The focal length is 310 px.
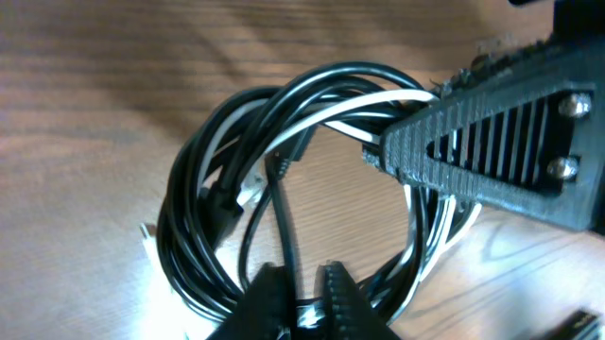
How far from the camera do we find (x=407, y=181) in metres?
0.103

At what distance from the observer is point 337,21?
278 millimetres

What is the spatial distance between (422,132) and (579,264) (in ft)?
1.903

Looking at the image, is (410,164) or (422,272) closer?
(410,164)

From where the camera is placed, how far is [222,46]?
0.769ft

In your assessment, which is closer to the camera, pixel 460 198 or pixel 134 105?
pixel 460 198

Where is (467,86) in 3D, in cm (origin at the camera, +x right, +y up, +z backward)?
(5.3, 2.8, -10.0)

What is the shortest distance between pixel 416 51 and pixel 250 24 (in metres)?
0.178

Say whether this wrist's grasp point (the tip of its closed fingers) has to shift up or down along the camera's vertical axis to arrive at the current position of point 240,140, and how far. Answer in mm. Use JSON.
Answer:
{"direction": "up", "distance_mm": 44}

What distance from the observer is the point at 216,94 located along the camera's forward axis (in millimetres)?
233

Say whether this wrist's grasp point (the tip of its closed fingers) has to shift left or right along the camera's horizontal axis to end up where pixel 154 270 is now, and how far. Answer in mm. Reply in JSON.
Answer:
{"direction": "left", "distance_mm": 107}

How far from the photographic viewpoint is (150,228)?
0.217m

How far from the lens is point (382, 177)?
306mm

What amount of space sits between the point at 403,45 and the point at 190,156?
0.280 m

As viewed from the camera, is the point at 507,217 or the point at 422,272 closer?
the point at 422,272

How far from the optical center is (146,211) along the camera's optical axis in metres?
0.215

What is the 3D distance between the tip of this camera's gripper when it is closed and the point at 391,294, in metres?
0.049

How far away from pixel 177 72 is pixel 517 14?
0.426 m

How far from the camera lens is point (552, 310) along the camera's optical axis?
454mm

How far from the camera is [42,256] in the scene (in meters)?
0.190

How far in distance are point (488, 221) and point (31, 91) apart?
0.455 m

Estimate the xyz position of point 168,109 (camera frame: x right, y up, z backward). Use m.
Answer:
(-0.098, 0.044, -0.219)

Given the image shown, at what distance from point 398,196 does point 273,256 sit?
143mm

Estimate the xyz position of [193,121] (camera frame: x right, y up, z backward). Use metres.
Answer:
(-0.083, 0.036, -0.227)

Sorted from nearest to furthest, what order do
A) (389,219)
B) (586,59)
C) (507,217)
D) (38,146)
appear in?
(586,59)
(38,146)
(389,219)
(507,217)

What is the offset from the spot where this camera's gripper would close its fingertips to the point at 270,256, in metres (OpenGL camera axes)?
(-0.028, -0.038, -0.162)

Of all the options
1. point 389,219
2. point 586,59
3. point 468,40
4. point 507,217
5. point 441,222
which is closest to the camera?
point 586,59
